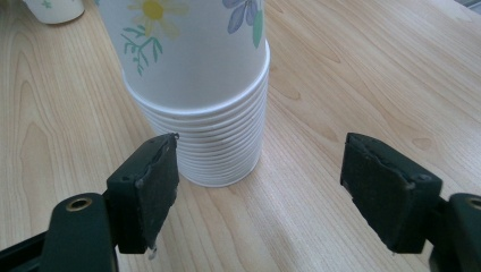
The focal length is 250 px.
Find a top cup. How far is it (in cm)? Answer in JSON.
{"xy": [190, 43], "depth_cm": 8.0}
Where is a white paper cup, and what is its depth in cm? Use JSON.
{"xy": [53, 11], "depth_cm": 27.9}
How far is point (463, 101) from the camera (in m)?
0.219
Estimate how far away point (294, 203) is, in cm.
17.8
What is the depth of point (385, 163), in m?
0.075
